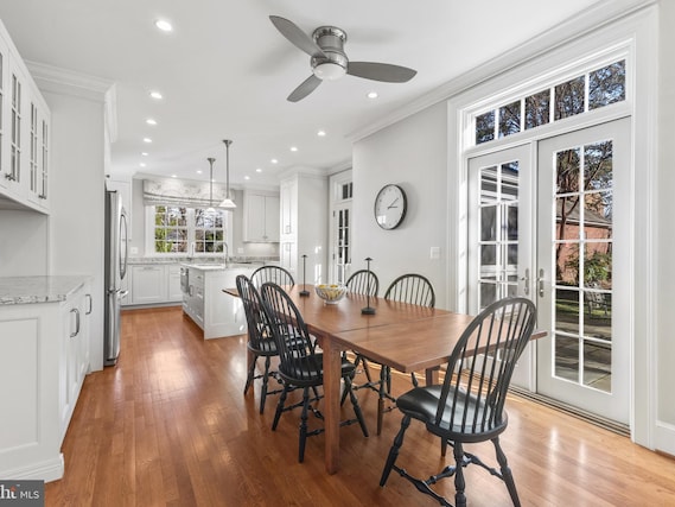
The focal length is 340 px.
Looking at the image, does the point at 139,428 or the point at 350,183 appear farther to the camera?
the point at 350,183

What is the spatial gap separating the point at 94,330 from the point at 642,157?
4571 mm

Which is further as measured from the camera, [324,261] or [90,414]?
[324,261]

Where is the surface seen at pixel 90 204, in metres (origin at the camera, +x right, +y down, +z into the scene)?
(-2.34, -0.46, 3.28)

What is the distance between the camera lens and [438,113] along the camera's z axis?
3485mm

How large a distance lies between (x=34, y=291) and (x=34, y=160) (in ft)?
4.24

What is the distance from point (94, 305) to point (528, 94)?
4.35 m

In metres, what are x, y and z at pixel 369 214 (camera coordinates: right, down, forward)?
(0.42, -0.51, 4.49)

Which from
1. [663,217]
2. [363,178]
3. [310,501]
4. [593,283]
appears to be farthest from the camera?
[363,178]

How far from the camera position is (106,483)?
1749 millimetres

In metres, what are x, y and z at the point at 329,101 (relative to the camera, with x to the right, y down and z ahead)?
(-0.09, -1.62, 3.66)

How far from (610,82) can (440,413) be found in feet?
8.31

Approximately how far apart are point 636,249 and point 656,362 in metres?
0.67

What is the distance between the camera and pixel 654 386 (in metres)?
2.01

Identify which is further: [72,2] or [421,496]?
[72,2]

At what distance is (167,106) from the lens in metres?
3.77

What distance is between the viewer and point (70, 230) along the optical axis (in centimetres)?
322

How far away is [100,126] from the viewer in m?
3.27

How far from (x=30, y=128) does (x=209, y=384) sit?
7.87 feet

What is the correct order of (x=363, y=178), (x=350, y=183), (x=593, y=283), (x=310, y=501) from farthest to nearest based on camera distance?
(x=350, y=183) → (x=363, y=178) → (x=593, y=283) → (x=310, y=501)

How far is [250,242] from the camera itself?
801cm

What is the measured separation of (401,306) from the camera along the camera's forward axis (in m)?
2.55

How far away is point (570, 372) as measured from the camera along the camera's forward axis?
100 inches
